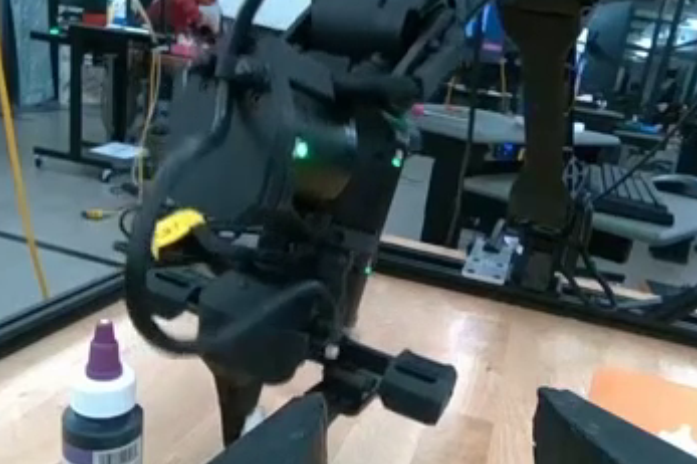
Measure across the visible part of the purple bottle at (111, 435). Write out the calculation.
Actual size ~ 3.3 cm
Edges: (63, 435), (143, 435)
Size in pixels = 143 - 63 = 80 px
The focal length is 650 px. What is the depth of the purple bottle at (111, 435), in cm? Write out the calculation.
Distance = focal length * actual size / size in pixels = 650 * 3.3 / 80 = 26.8 cm
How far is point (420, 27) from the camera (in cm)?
31.6
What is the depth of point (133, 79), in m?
4.344
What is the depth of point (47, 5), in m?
4.229
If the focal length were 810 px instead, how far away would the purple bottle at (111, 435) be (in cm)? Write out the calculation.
Distance = focal length * actual size / size in pixels = 810 * 3.3 / 80 = 33.4 cm
